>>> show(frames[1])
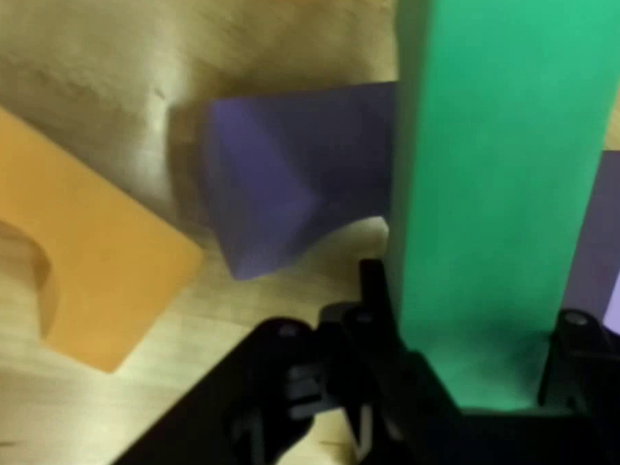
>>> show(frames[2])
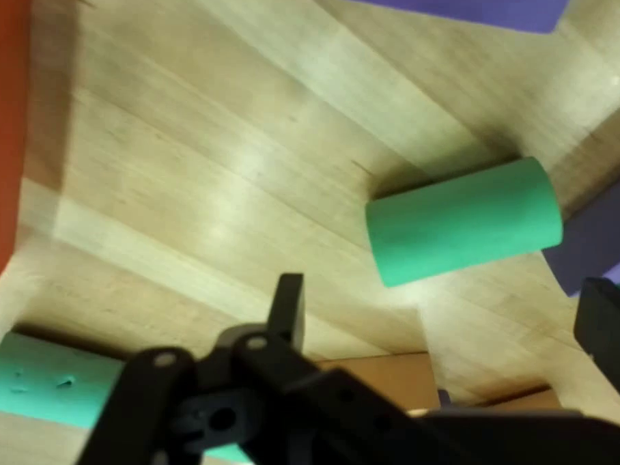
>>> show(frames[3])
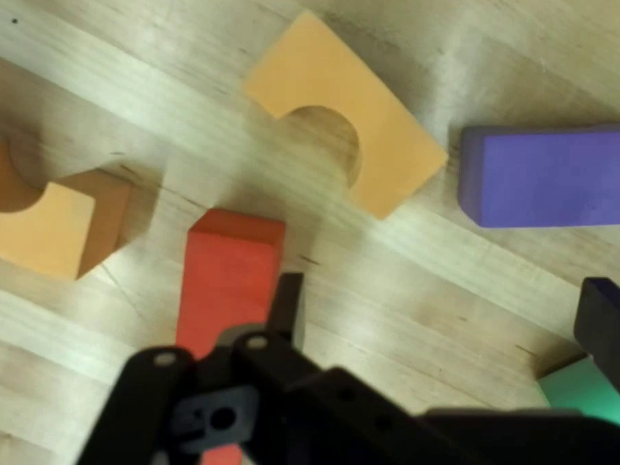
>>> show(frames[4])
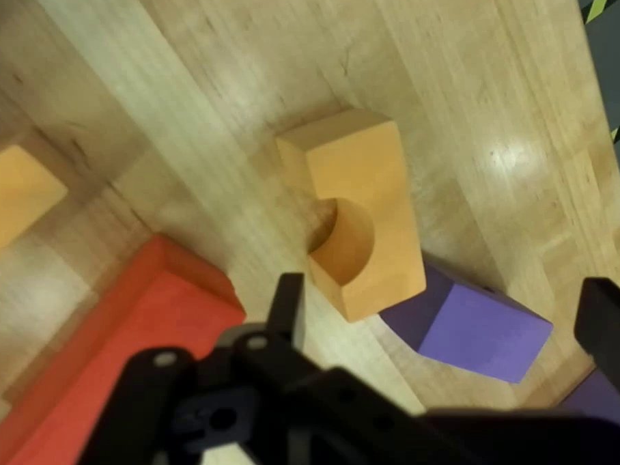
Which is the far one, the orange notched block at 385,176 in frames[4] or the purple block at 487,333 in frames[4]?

the purple block

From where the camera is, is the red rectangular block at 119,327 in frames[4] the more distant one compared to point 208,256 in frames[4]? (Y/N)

N

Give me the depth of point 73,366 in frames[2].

0.274 m

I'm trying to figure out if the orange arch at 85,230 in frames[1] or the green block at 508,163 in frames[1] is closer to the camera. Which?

the green block

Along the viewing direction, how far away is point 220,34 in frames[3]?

0.216 m

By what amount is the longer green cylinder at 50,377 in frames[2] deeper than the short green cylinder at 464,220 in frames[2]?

0.076 m

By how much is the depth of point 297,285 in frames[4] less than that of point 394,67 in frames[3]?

0.068 m

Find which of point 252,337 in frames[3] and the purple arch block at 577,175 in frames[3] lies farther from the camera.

the purple arch block at 577,175 in frames[3]

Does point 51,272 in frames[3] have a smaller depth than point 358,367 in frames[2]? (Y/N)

Y

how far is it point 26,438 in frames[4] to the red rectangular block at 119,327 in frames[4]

0.050 m

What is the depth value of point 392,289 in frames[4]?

0.204 m

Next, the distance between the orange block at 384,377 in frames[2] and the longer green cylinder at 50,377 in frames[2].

0.179 m

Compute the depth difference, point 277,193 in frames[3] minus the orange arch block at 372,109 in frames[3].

0.050 m

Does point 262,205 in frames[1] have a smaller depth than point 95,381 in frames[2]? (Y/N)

Y

